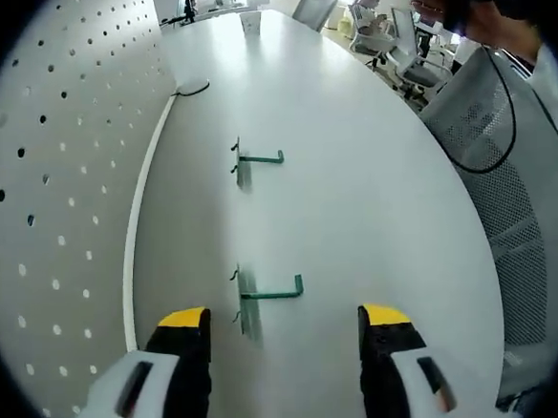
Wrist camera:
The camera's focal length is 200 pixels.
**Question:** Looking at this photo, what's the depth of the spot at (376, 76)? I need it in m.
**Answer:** 0.282 meters.

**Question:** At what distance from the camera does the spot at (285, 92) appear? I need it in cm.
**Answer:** 23.8 centimeters.

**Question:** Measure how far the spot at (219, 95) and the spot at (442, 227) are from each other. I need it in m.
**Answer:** 0.309 meters.

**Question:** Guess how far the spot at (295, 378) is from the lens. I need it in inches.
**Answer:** 3.7 inches.

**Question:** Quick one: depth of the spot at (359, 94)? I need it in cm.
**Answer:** 23.9 centimeters.

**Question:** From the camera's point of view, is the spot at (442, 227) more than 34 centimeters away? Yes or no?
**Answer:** No.

